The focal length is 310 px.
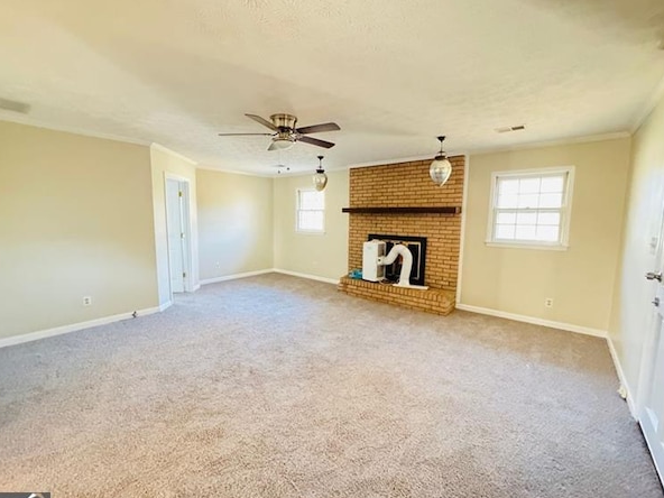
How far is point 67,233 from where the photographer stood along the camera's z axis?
3.59m

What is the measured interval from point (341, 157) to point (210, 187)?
2.86 metres

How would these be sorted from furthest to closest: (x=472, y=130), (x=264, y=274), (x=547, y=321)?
(x=264, y=274) → (x=547, y=321) → (x=472, y=130)

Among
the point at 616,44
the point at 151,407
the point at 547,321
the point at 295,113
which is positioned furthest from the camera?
the point at 547,321

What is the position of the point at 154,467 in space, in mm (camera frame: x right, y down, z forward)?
(-1015, 1245, 1736)

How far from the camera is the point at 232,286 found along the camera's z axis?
6.11 metres

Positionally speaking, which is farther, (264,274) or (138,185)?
(264,274)

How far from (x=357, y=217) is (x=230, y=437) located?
4592 millimetres

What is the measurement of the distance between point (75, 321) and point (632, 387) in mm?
5616

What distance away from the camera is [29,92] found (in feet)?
8.14

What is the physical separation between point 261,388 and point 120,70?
256 cm

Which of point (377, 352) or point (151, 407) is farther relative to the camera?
point (377, 352)

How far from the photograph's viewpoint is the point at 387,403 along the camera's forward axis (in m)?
2.39

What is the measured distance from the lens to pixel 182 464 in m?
1.76

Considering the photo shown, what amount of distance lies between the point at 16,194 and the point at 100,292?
1.37 meters

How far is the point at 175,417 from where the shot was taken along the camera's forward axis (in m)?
2.17

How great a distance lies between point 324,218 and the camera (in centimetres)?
670

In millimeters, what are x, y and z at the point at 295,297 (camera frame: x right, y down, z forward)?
(-640, 855, 5373)

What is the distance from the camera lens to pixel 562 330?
3.98m

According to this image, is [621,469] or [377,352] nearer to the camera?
[621,469]

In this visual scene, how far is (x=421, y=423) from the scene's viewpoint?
2159mm

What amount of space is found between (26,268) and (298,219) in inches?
187

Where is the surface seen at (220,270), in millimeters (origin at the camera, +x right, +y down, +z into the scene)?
(-2414, 472, 6609)
